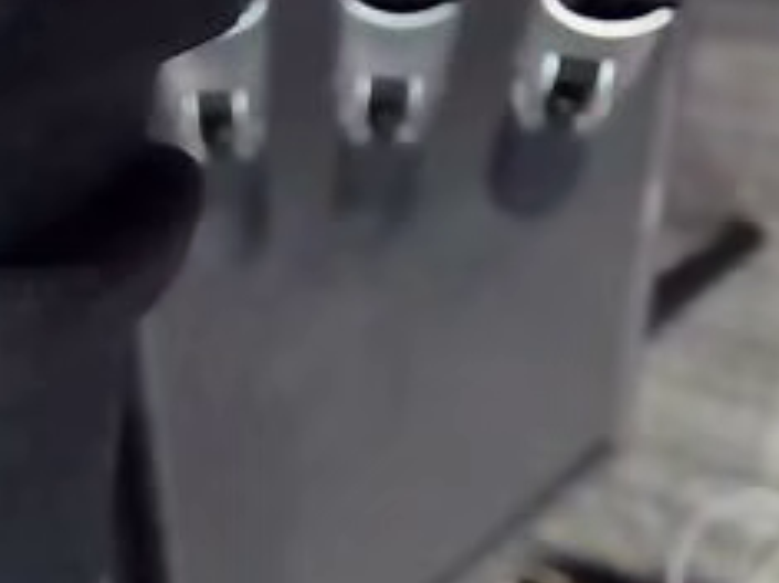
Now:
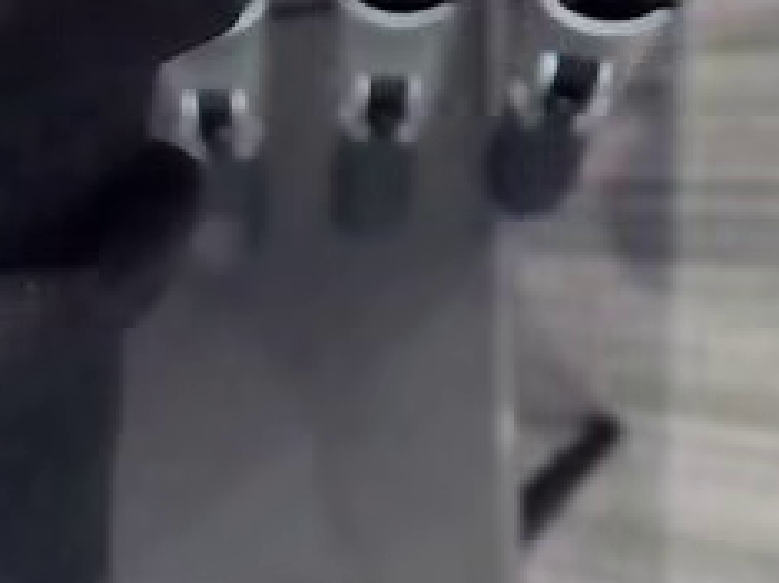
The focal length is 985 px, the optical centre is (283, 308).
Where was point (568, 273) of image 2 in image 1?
[736, 60]
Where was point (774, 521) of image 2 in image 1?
out of view
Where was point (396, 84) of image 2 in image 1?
on the gripper
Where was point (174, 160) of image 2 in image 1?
on the gripper
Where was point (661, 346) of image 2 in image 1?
out of view
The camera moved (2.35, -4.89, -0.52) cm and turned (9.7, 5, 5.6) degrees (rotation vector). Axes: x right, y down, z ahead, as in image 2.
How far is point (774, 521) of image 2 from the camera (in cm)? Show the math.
Match in image 1: out of view, so can't triangulate
Depth by eye: about 67.3 cm
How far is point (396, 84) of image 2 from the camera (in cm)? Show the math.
Match in image 1: it moves with the camera, so can't triangulate
Depth by eye: about 15.2 cm
